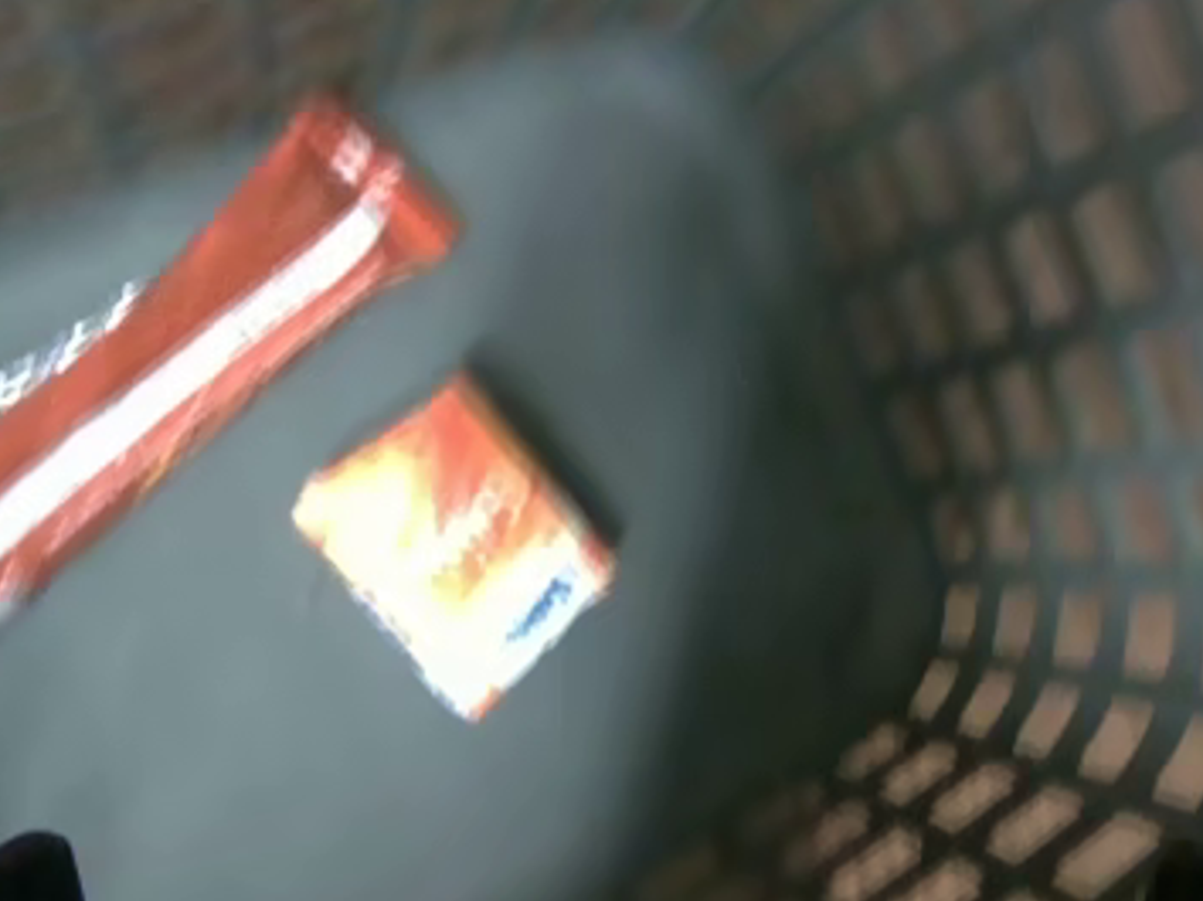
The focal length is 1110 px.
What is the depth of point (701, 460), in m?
0.34
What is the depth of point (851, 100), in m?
0.30
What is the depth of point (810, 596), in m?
0.34
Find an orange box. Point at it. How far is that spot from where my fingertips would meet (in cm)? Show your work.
Where the fingertips would meet: at (590, 898), depth ~ 9.5 cm
Orange box: at (446, 528), depth ~ 28.8 cm
Ahead = object depth - fingertip depth = 28.8 - 9.5 = 19.3 cm
Right of the fingertips ~ -3.9 cm
Down from the fingertips ~ -2.8 cm
Distance = sqrt(ahead**2 + right**2 + down**2) = sqrt(19.3**2 + (-3.9)**2 + (-2.8)**2) = 19.9 cm
